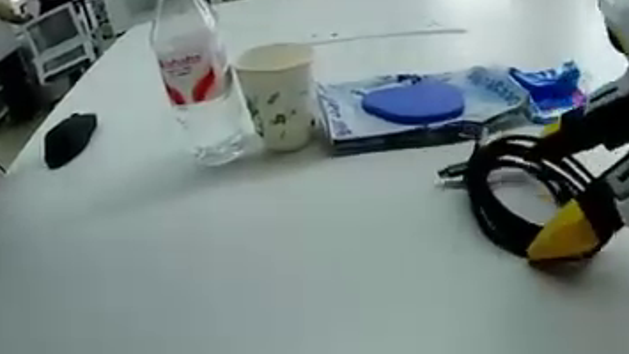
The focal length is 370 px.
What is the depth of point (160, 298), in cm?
22.6
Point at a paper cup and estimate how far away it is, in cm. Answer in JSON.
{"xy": [277, 73], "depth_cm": 26.4}
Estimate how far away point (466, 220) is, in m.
0.232
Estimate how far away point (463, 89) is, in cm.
34.8
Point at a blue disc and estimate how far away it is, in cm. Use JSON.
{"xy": [422, 103], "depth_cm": 32.6}
